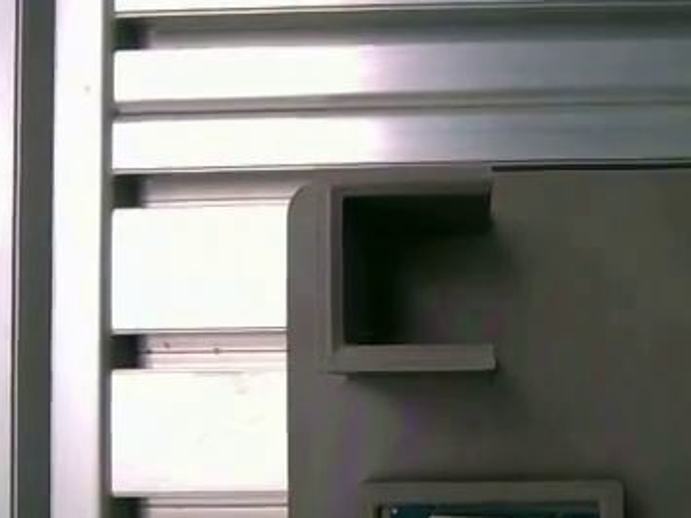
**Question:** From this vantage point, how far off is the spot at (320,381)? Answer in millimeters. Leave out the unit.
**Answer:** 181

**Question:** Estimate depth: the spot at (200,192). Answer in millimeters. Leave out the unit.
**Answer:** 202

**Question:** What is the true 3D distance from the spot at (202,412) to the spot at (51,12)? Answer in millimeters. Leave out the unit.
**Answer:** 109

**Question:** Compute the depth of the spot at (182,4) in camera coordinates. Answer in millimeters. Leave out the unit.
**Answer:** 207

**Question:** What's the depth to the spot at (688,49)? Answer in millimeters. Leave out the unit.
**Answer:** 187

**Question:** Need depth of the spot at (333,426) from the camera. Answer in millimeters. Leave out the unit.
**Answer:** 178

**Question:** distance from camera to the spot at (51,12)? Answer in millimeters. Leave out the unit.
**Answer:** 213

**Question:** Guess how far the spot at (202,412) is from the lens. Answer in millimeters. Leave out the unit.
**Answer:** 191

